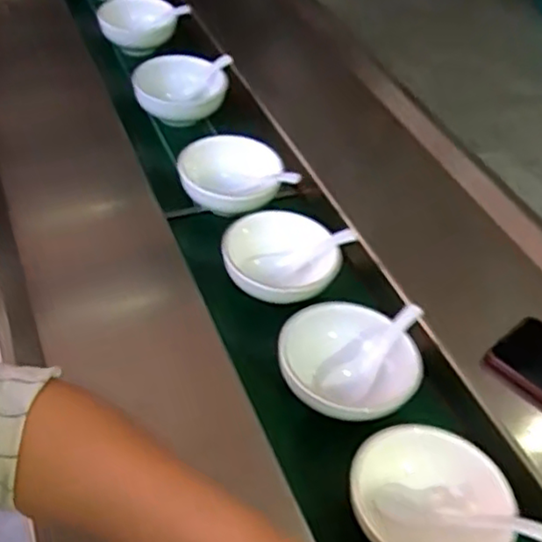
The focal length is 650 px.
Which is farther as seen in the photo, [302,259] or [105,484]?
[302,259]

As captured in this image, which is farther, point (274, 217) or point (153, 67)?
point (153, 67)

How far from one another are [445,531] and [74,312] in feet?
2.875

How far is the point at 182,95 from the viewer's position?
921 millimetres

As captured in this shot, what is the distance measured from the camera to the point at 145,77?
0.908 metres

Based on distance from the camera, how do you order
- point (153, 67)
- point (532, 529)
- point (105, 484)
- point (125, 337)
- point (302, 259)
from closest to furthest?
point (105, 484) → point (532, 529) → point (302, 259) → point (153, 67) → point (125, 337)

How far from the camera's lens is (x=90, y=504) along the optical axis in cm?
31.8

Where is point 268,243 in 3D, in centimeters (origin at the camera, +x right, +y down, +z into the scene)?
(-0.5, -2.7, 69.5)

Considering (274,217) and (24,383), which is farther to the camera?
(274,217)

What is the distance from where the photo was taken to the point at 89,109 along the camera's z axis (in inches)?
54.20

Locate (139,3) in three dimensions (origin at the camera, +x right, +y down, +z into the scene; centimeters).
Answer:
(-21.1, -41.4, 105.5)

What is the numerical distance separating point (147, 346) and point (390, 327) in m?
0.678

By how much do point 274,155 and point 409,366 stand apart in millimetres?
316

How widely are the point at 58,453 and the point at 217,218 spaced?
1.600 feet

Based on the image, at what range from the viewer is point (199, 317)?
3.904 ft

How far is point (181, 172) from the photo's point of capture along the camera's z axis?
0.747m

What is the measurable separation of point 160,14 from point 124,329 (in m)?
0.538

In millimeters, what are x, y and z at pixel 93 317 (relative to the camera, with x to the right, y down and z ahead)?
(-339, 89, 1198)

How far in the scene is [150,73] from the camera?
0.919m

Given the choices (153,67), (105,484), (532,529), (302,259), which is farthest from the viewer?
(153,67)

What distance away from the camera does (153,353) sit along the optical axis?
3.851ft

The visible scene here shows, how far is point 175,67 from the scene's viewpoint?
0.930 metres

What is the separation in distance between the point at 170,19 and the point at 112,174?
0.498 m
